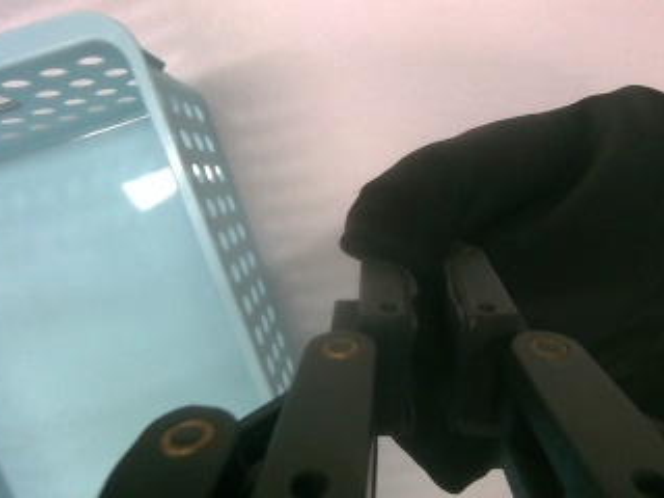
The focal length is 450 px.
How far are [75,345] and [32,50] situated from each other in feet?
0.558

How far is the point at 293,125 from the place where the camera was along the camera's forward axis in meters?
0.243

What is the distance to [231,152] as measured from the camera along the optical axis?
0.248 m

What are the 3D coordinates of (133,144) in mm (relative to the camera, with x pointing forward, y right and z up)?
(247, -103, 55)

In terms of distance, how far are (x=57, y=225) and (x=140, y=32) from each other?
112 mm

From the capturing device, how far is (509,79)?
0.230m

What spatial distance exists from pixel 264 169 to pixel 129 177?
71 mm

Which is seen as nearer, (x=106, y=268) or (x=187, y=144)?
(x=187, y=144)

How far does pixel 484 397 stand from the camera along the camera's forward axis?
7.6 cm

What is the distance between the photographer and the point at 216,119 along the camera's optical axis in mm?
245

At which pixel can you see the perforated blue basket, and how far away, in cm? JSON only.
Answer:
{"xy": [50, 270], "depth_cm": 26.4}

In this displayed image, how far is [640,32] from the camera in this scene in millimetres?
220

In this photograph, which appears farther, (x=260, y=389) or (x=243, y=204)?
(x=243, y=204)

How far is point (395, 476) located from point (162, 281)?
184 mm

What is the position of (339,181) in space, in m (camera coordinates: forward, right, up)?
(0.247, 0.005, 0.037)

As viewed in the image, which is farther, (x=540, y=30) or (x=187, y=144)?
(x=540, y=30)

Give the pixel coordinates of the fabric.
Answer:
[598,227]

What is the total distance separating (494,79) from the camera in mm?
231

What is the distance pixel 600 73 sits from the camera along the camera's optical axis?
22.6cm
